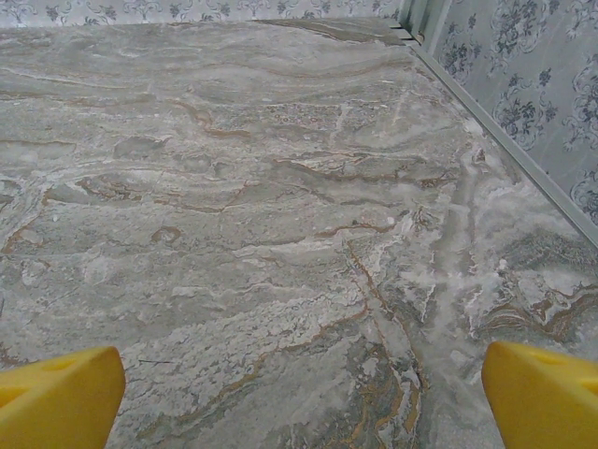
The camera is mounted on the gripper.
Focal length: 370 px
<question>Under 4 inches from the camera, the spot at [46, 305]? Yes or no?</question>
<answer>No.</answer>
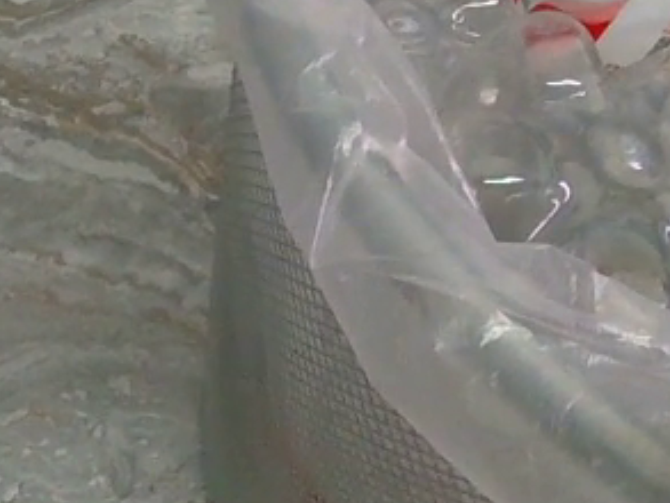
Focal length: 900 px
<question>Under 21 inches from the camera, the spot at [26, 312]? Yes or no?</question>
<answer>Yes.</answer>
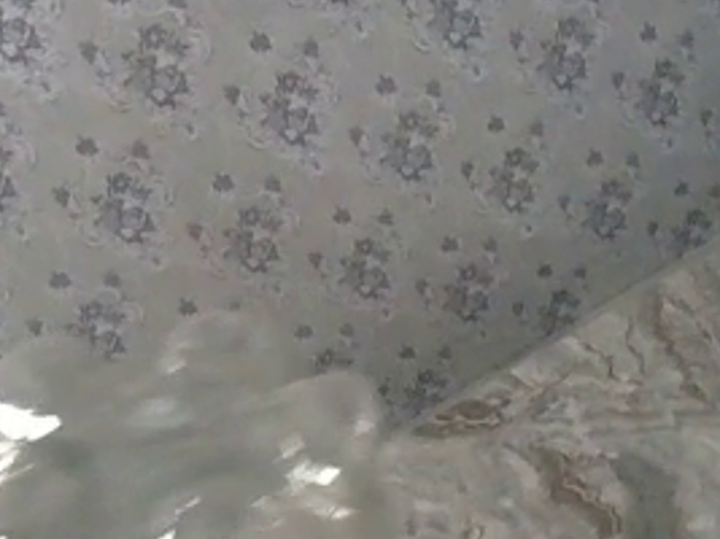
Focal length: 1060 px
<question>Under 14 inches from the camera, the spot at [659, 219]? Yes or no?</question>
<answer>No.</answer>
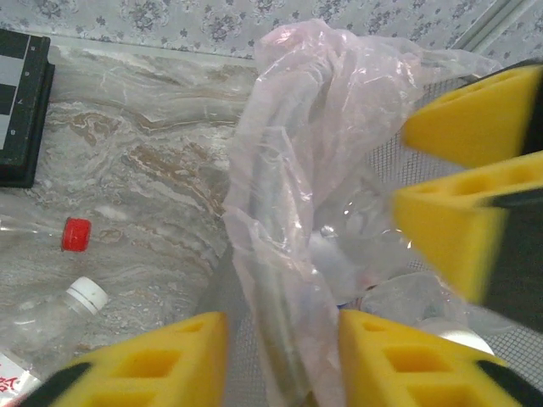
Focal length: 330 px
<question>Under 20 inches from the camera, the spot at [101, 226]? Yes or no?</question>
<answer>Yes.</answer>
